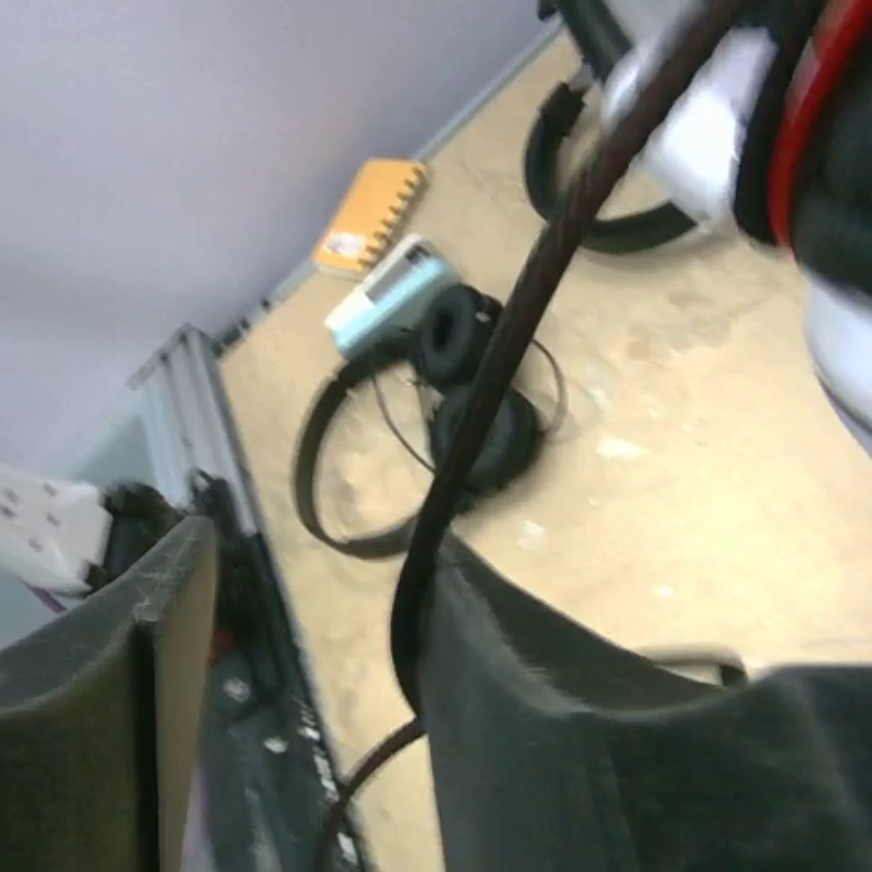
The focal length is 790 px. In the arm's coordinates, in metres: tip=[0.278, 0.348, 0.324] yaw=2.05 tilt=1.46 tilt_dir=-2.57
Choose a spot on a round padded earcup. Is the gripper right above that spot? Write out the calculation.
Round padded earcup: at (456, 318)
Where the gripper would land: (753, 750)
Error right in the picture ~ -0.092 m
Error up in the picture ~ 0.261 m
Picture right, in the arm's axes = (cos(yaw), sin(yaw)) = (cos(2.05), sin(2.05)) = (-0.461, 0.887)
Picture up, in the arm's axes = (-sin(yaw), cos(yaw)) = (-0.887, -0.461)
Move = error right * picture right + error up * picture up = -0.092 * (-0.461, 0.887) + 0.261 * (-0.887, -0.461) = (-0.189, -0.202) m
Goal = tip + move = (0.278, 0.348) + (-0.189, -0.202) = (0.089, 0.146) m
Distance to move = sqrt((-0.189)**2 + (-0.202)**2) = 0.277 m
Lined up (within 0.02 m)? 0.277 >= 0.02, so no
